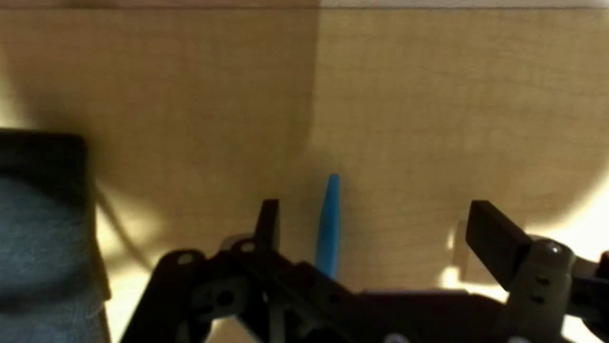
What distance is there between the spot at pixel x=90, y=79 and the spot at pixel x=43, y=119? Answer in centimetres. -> Best guess: 3.0 centimetres.
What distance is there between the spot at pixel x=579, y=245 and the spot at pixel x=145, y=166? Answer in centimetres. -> Best guess: 21.9 centimetres.
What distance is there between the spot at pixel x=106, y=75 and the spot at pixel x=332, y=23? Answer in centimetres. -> Best guess: 10.1 centimetres.
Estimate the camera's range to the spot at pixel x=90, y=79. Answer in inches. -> That's 6.0 inches.
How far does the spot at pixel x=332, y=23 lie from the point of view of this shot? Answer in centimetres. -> About 14.8 centimetres from the camera.
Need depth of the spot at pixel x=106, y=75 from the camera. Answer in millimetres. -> Estimated at 153 millimetres.
